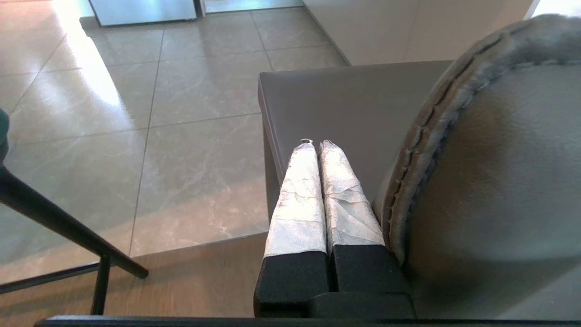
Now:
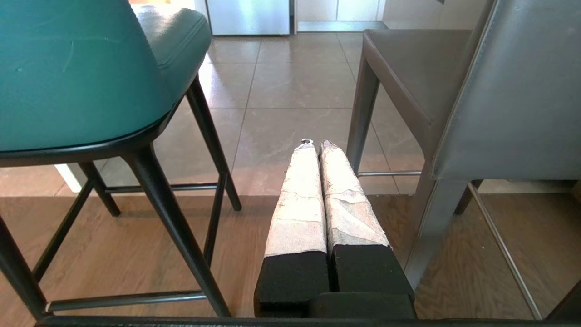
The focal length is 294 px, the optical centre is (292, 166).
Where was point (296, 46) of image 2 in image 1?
[206, 32]
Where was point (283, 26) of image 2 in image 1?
[189, 9]
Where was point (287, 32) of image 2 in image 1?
[193, 15]
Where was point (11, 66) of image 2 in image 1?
out of view
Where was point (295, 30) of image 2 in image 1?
[204, 12]
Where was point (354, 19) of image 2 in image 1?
out of view
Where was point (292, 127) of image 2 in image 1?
[204, 147]
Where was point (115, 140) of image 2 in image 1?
out of view
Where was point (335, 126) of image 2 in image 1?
[254, 138]
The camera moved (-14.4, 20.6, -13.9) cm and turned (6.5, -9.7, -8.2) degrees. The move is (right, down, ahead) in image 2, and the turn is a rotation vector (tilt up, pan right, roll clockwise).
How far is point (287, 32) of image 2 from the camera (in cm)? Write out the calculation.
Same point in image 1: (193, 15)
Lens distortion: small
Corrected for the turn = (193, 15) rotated by (-6.5, 9.7, 8.2) degrees = (267, 51)
Shift in x = 267 - 287 = -20 px
Pixels from centre = 267 - 292 = -25 px
Depth = (focal length * move right - pixels from centre * move ahead) / shift = (294 * (-14.4) - (-25) * (-13.9)) / (-20) = (-4233.6 - 347.5) / (-20) = -4581.1 / (-20) = 229.1 cm
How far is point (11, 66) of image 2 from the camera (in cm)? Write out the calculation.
Same point in image 1: out of view, so can't triangulate
Depth by eye: about 25.5 cm
